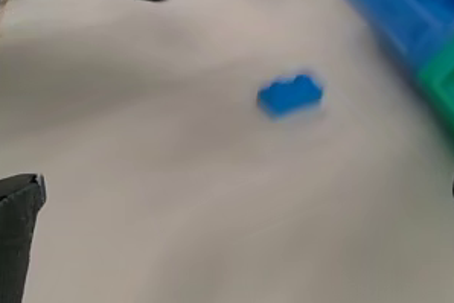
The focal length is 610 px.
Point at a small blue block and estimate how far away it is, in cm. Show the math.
Location: (288, 95)
Edges: (259, 105), (319, 85)
Size in pixels = √((319 − 259)² + (105 − 85)²) = 63 px
True size ≈ 3.3 cm
Distance = focal length × true size ÷ size in pixels = 610 × 3.3 ÷ 63 = 32.0 cm
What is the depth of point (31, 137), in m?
0.268
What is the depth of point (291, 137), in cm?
28.1
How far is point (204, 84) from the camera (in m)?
0.313
